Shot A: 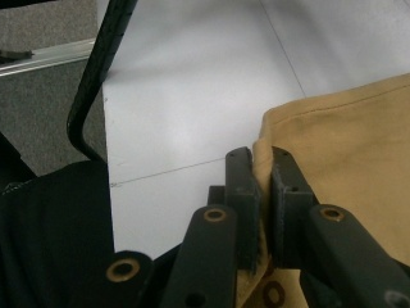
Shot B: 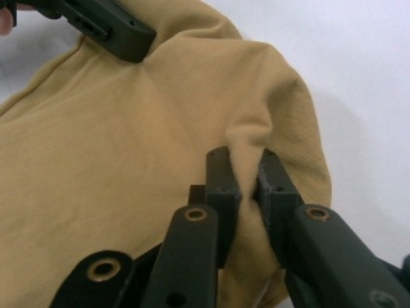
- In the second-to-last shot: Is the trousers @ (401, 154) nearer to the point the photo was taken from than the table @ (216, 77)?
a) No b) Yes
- b)
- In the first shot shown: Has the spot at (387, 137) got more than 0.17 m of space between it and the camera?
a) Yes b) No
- b)
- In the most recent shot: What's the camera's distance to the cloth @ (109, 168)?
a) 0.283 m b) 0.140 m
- b)
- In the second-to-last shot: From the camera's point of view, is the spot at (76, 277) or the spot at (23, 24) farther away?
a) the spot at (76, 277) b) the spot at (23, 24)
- b)
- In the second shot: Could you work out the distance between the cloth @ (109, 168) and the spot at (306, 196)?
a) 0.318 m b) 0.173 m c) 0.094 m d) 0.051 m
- c)
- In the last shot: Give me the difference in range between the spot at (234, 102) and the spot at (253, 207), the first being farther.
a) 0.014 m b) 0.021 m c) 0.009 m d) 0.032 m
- d)
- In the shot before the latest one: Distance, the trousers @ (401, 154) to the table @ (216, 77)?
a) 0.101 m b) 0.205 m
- a)
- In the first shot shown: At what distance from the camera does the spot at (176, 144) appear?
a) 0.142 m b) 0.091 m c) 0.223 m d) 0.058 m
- a)
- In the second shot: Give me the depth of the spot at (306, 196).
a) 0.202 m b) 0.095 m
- b)
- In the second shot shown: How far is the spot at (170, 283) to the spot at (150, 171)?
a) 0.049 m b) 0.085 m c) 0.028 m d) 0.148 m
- b)
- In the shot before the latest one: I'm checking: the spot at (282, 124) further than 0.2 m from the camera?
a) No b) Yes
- a)
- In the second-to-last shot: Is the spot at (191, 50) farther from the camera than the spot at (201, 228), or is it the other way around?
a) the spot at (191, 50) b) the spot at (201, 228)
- a)
